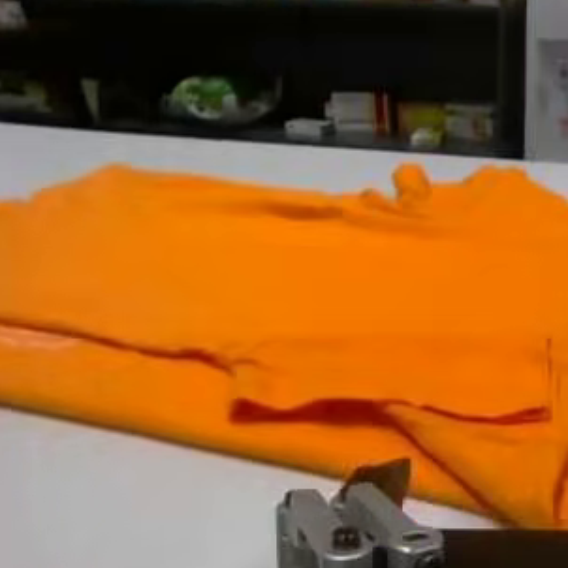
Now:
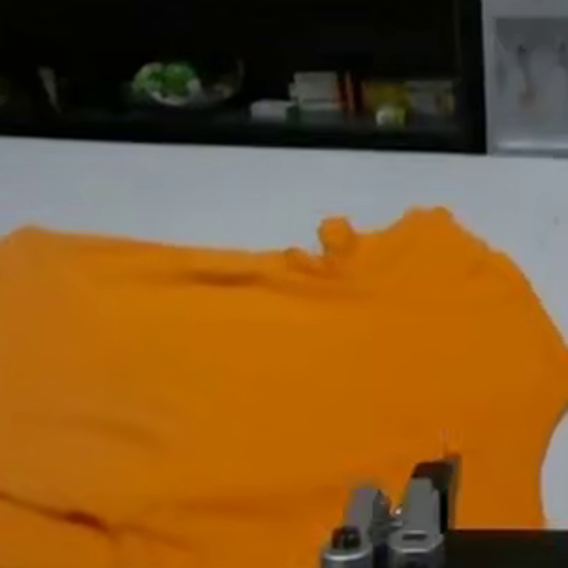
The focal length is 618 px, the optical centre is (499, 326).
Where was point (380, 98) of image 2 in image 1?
[417, 121]
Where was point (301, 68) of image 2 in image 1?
[339, 88]
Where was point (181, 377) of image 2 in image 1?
[109, 392]
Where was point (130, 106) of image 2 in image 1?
[167, 118]
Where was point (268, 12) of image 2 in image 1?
[310, 31]
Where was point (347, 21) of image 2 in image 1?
[388, 42]
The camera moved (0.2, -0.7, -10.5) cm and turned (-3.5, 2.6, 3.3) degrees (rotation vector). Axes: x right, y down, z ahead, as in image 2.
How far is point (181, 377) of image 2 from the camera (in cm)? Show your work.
Match in image 1: (109, 392)
Lens distortion: small
Corrected for the turn = (109, 392) rotated by (3.5, -2.6, -3.3) degrees = (75, 379)
Shift in x = 75 - 181 = -106 px
Pixels from centre = 75 - 499 = -424 px
Depth = (focal length · move right - pixels from centre · move ahead) / shift = (618 · 0.2 - (-424) · (-10.5)) / (-106) = (123.6 - 4452) / (-106) = -4328.4 / (-106) = 40.8 cm
